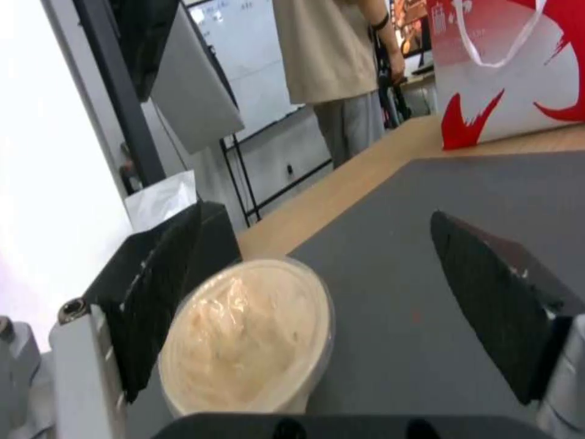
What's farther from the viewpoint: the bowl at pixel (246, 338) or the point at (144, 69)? the point at (144, 69)
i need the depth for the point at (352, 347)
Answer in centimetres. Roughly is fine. 30 cm
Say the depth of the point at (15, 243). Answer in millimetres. 550 mm
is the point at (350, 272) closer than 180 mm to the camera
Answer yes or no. no
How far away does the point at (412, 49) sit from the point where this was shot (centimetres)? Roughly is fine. 168 cm
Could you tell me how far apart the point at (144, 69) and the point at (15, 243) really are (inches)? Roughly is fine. 19 in
